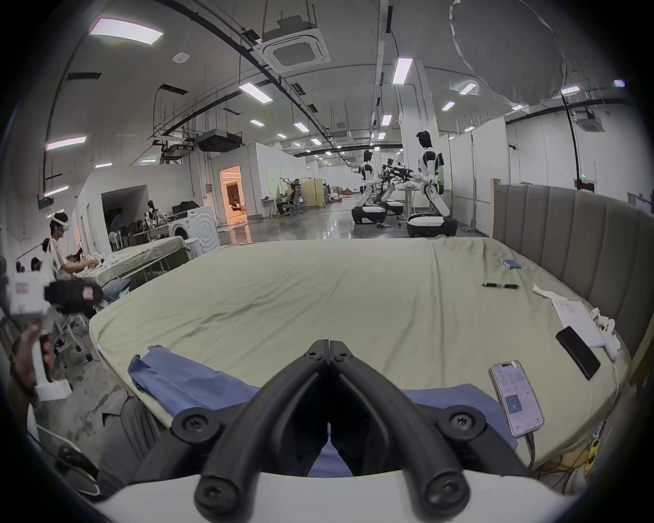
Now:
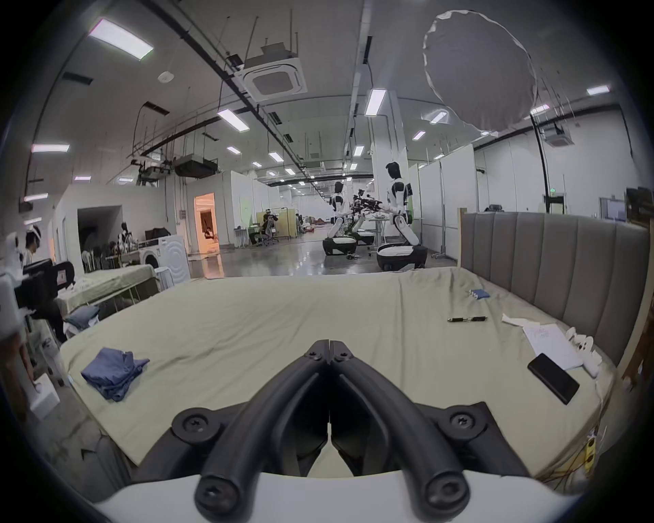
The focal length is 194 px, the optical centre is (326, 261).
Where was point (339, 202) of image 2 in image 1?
[369, 171]
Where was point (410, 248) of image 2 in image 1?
[440, 219]
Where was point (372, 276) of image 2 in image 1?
[406, 240]
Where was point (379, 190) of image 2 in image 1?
[408, 160]
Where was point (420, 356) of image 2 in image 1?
[457, 314]
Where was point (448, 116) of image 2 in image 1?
[477, 87]
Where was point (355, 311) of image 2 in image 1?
[391, 270]
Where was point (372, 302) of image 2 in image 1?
[407, 264]
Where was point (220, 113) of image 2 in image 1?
[241, 87]
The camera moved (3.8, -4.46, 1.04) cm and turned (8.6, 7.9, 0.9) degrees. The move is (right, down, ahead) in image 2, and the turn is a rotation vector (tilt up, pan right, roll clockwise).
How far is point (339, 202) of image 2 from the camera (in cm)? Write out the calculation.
Same point in image 1: (369, 171)
Lens distortion: too large to triangulate
Depth: about 387.6 cm
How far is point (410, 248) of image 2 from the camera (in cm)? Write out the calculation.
Same point in image 1: (440, 219)
Lens distortion: too large to triangulate
Depth: about 251.4 cm
